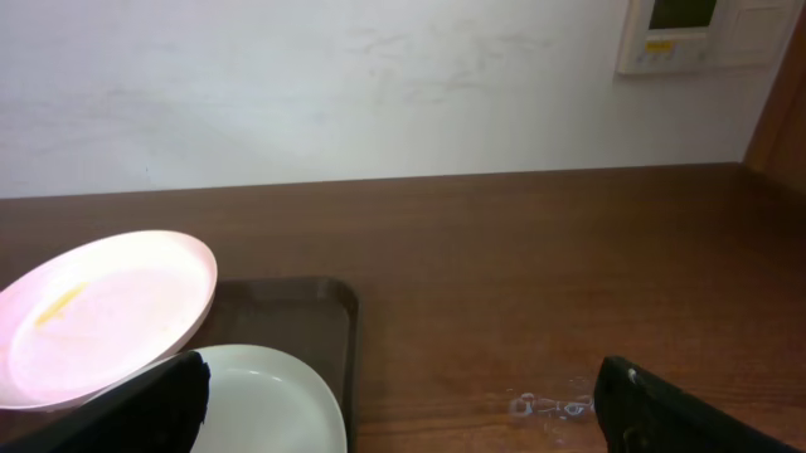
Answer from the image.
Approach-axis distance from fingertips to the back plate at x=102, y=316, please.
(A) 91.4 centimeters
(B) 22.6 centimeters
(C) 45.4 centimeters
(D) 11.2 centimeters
B

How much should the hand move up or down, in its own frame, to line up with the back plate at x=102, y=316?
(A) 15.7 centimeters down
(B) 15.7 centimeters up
A

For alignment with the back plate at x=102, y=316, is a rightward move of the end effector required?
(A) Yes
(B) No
B

